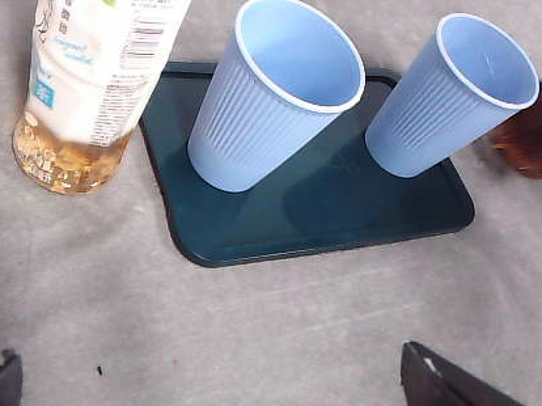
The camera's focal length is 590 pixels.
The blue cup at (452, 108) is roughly 72 millimeters across.
